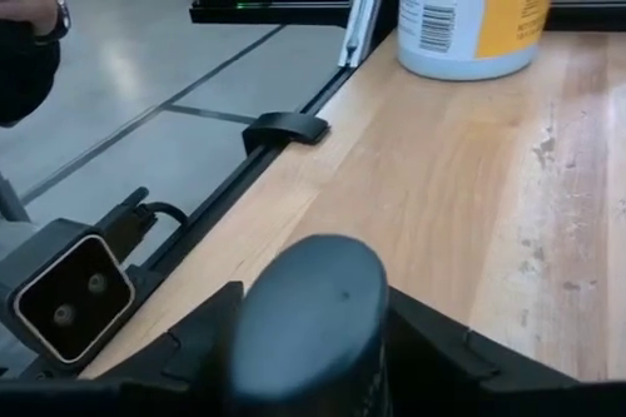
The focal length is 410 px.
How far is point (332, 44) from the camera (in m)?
2.71
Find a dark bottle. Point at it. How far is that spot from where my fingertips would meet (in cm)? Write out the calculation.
Where the fingertips would meet: at (300, 297), depth ≈ 10.9 cm
Dark bottle: at (307, 395), depth ≈ 6.0 cm
Forward = object depth − fingertip depth = 6.0 − 10.9 = -4.9 cm
Right of the fingertips ≈ -0.4 cm
Down from the fingertips ≈ 0.6 cm
Distance = √(forward² + right² + down²) = √((-4.9)² + (-0.4)² + 0.6²) = 5.0 cm
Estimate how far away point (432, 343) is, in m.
0.07
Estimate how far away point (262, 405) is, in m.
0.06
